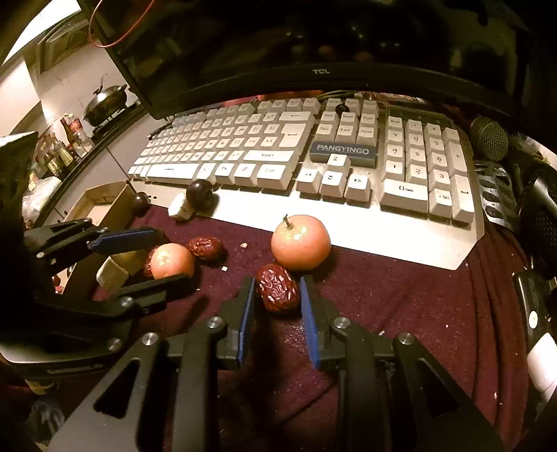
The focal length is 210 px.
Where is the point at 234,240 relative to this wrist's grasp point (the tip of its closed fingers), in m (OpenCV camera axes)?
(-0.034, -0.028, 0.036)

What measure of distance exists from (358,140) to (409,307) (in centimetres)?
13.2

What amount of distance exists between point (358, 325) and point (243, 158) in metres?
0.170

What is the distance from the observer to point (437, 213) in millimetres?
113

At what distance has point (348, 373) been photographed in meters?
0.053

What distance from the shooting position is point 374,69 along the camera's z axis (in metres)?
0.155

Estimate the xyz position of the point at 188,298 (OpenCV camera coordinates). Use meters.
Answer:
(-0.064, 0.051, 0.142)

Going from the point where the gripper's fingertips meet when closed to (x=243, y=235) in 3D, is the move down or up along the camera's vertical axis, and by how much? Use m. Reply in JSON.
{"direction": "up", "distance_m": 0.032}

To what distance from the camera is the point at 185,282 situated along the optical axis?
0.414 feet

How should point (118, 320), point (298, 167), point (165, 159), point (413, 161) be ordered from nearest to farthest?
1. point (118, 320)
2. point (413, 161)
3. point (298, 167)
4. point (165, 159)

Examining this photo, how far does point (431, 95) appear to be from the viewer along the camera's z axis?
144 millimetres

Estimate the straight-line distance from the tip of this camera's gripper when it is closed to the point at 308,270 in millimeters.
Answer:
23

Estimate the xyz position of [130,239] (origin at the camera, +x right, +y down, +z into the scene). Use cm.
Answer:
(-11.7, 0.7, 14.3)

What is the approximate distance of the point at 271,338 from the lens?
0.112 meters

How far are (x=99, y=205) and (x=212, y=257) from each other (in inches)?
12.91

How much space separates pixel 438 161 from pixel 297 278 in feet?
0.448

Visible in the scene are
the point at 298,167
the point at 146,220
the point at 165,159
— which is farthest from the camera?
the point at 165,159

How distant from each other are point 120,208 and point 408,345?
0.294 meters

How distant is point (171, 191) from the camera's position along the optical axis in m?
0.231

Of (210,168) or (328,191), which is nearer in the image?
(328,191)

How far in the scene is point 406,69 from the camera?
0.448ft

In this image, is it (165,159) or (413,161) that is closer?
(413,161)

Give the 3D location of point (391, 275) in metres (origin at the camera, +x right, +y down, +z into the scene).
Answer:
(0.071, 0.028, 0.115)

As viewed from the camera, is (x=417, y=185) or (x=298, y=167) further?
(x=298, y=167)

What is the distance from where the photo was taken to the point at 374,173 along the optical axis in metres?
0.151

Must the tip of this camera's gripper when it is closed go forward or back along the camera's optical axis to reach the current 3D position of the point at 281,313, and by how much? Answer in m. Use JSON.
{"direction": "back", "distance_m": 0.018}

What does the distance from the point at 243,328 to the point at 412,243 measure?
0.115 metres
